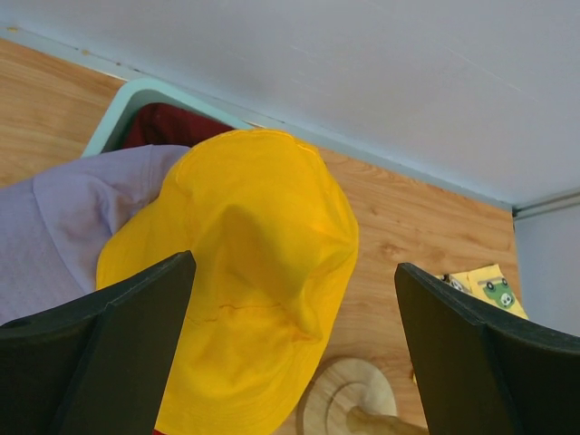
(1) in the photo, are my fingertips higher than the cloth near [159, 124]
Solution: Nope.
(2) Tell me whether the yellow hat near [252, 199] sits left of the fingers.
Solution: yep
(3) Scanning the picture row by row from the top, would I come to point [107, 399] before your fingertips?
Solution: Nope.
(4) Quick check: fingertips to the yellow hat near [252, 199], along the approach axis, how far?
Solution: The along-axis distance from the fingertips to the yellow hat near [252, 199] works out to 3.1 centimetres.
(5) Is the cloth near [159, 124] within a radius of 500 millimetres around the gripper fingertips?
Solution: yep
